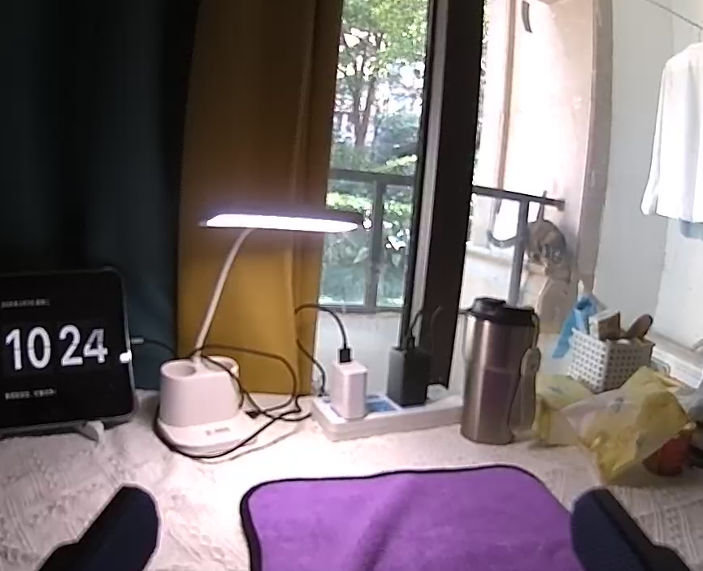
<question>What's the depth of the spot at 692,332 in this frame, in cm?</question>
<answer>199.9</answer>
<question>how far is the spot at 514,246 from the spot at 701,67 in real life
Report lengths in cm.</question>
<answer>133.4</answer>
<question>Find the depth of the spot at 220,465. Report lengths in cm.</question>
<answer>45.9</answer>
<question>What is the distance between the camera and the spot at 393,28, in cm?</question>
<answer>80.8</answer>
<question>How far do you reckon the spot at 220,465 is from the spot at 319,473, in cm?</question>
<answer>10.0</answer>
<question>Now determine: the spot at 314,285 or the spot at 701,67, which is farther from the camera?</question>
<answer>spot at 701,67</answer>
<question>the depth at the spot at 319,473, in cm?</question>
<answer>46.5</answer>
